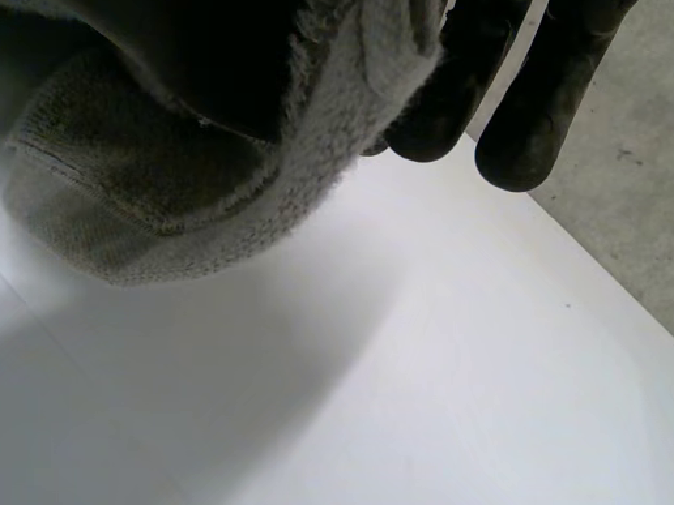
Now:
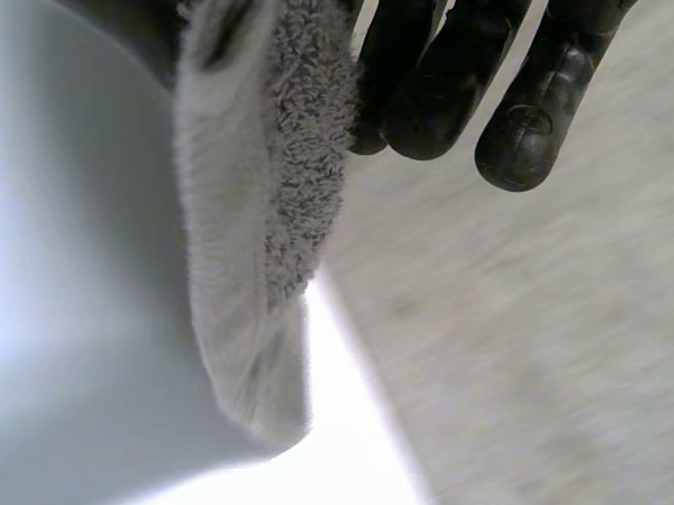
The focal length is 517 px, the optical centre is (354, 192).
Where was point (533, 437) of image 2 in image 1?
[618, 112]
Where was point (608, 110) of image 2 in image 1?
out of view
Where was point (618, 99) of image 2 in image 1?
out of view
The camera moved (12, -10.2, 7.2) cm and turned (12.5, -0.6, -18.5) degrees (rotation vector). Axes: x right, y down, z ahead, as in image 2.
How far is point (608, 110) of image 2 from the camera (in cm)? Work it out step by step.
Same point in image 1: out of view, so can't triangulate
Estimated depth ≈ 48.0 cm
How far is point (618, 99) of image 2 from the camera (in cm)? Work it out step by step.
Same point in image 1: out of view, so can't triangulate
Estimated depth ≈ 47.7 cm
